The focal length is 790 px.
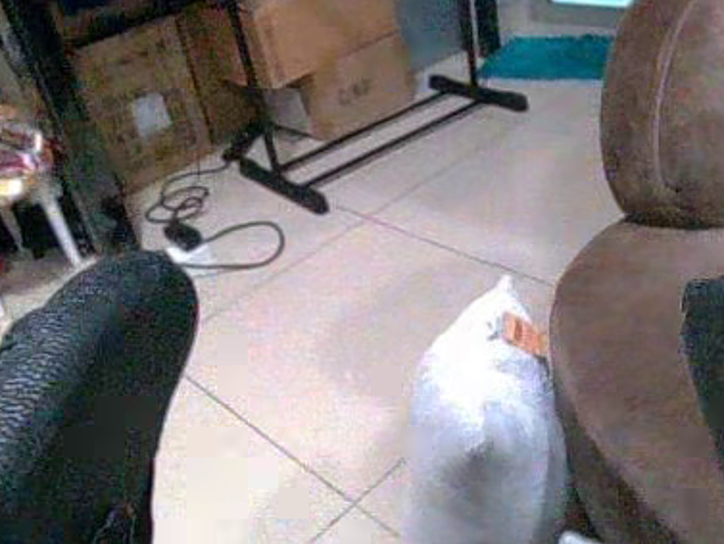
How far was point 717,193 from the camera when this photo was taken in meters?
0.787

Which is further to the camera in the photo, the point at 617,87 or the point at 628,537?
the point at 617,87

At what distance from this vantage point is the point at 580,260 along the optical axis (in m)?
0.822

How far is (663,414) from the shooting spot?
0.613 m

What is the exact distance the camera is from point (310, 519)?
107.5 centimetres

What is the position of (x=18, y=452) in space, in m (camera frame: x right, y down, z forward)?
(-0.027, 0.014, 0.062)

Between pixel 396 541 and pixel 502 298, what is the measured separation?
396mm

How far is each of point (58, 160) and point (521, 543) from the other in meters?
1.316

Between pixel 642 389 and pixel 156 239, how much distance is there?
1.374 meters

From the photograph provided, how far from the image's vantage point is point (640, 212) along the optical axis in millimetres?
832

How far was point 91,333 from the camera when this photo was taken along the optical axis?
0.075 metres

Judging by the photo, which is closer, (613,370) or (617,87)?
(613,370)

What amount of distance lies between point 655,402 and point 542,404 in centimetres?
11.4

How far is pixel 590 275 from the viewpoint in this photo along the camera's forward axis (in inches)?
30.99

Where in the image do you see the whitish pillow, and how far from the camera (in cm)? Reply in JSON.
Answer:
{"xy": [484, 493], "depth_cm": 66.5}

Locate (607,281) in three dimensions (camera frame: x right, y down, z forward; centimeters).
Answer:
(24.1, 1.0, 76.2)

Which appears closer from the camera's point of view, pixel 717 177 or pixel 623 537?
pixel 623 537

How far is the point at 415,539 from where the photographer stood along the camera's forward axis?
0.767 m
